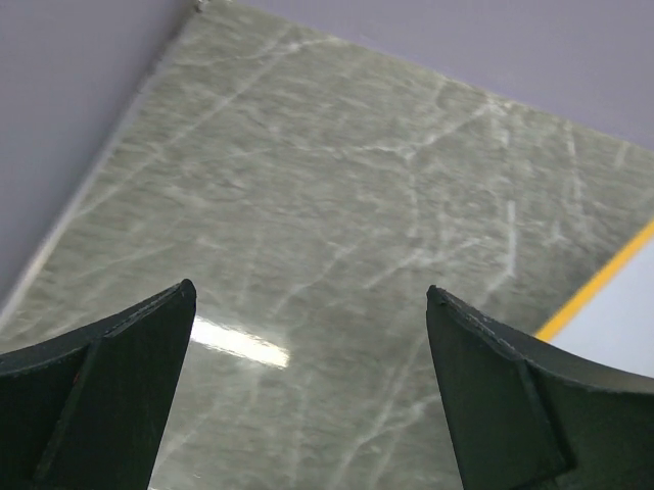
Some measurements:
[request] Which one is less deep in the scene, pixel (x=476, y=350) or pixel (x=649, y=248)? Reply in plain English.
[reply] It looks like pixel (x=476, y=350) is nearer.
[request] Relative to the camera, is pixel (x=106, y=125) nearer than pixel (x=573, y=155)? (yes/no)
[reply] yes
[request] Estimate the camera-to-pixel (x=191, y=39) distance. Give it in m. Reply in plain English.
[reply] 0.515 meters, roughly.
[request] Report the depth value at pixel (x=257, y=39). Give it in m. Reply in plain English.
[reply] That's 0.531 meters.
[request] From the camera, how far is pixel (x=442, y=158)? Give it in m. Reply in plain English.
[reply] 0.506 meters or so.
